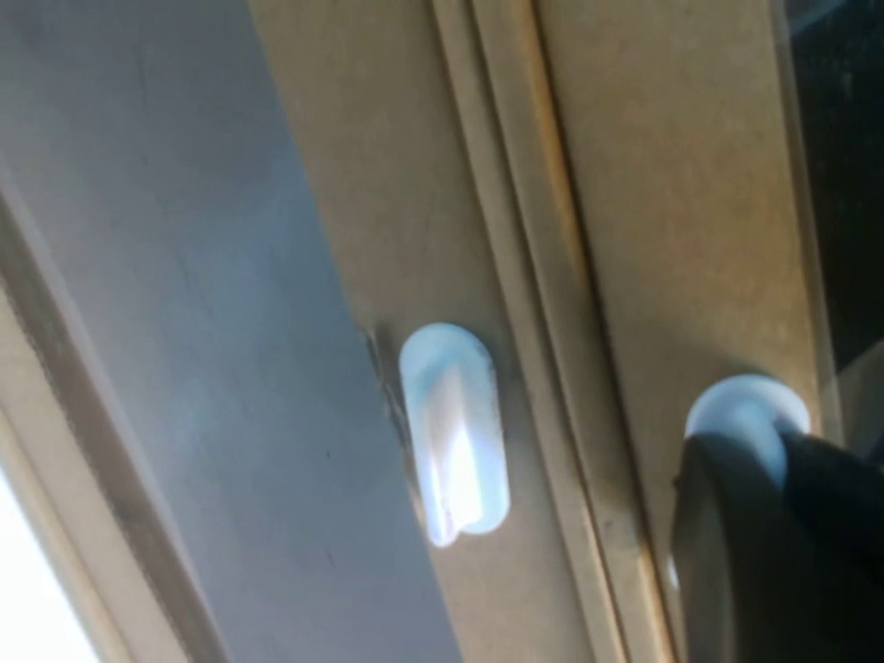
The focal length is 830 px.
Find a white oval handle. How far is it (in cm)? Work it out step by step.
Pixel: (453, 433)
Opposite edges: (411, 439), (501, 426)
Span in the image = √((501 - 411)² + (439 - 426)²) = 91 px
Real span ≈ 1.4 cm
Depth = focal length × real span / span in the image = 830 × 1.4 / 91 = 12.8 cm
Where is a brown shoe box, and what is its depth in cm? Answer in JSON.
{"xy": [380, 166], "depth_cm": 11.8}
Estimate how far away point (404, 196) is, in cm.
11.8
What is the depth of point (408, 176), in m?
0.117
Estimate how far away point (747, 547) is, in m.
0.084
